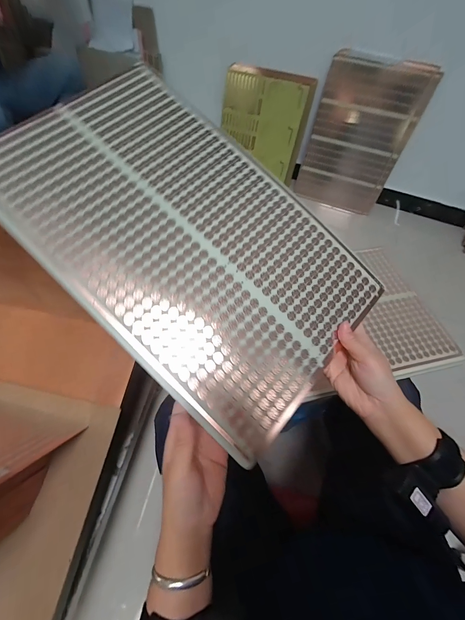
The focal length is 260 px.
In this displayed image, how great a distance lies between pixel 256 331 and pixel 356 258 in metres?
0.178

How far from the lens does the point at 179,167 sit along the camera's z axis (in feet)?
1.136

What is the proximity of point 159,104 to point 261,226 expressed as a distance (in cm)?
23.6

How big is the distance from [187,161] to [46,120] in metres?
0.195

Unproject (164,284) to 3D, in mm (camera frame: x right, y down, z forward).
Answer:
(-81, -29, 303)

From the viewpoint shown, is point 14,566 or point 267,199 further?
point 14,566

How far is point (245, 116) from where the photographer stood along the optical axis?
1325 millimetres

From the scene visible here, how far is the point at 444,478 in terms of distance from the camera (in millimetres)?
273

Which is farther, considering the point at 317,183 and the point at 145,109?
the point at 317,183

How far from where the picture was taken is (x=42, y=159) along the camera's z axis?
1.071 ft

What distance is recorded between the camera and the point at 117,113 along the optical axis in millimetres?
358

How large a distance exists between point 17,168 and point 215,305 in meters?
0.298

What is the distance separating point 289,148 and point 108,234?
134.4cm

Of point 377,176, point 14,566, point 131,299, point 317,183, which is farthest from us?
point 317,183

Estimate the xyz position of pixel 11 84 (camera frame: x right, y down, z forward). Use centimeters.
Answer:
(-91.2, -93.0, 106.1)

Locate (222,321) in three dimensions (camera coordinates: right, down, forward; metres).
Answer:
(-0.012, 0.013, 0.305)

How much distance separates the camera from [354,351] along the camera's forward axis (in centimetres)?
31.3

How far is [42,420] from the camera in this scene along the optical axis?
0.476 meters

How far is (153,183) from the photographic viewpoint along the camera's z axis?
1.101 ft

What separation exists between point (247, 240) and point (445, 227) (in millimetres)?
1574

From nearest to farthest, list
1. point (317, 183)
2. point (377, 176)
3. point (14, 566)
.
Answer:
1. point (14, 566)
2. point (377, 176)
3. point (317, 183)

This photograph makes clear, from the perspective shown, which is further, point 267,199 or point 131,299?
point 267,199

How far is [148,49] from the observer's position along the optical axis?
129.2cm
